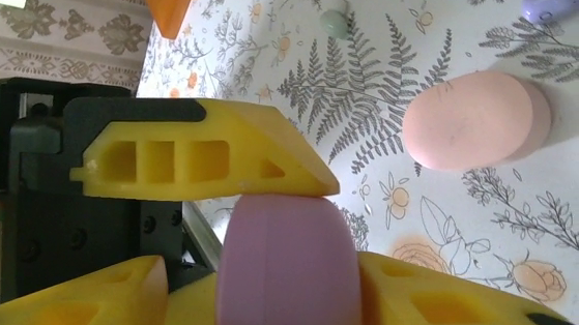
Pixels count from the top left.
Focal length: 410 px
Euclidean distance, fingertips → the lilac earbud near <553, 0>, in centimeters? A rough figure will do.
About 16 centimeters.
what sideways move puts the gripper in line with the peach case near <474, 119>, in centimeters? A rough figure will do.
Right: 9 centimeters.
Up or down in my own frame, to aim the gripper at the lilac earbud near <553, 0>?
Up.
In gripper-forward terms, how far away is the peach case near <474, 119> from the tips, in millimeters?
About 83 millimeters.
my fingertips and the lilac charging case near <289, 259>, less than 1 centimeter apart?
No.
